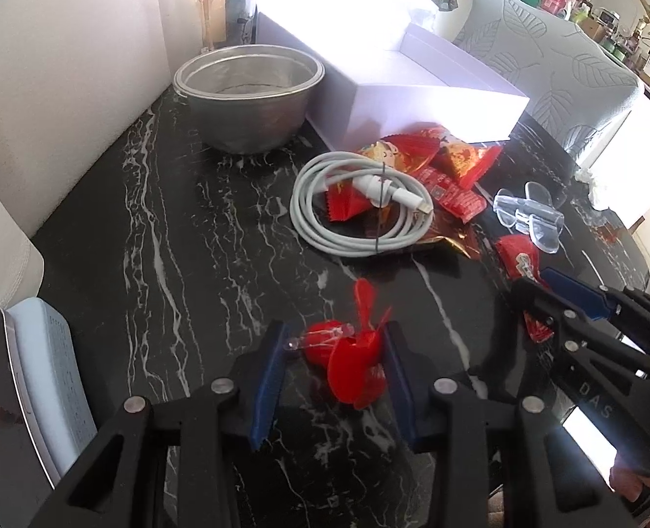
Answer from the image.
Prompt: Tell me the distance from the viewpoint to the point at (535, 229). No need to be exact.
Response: 17 cm

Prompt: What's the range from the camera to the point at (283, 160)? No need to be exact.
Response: 19 cm

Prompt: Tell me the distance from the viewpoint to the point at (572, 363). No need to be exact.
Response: 9 cm

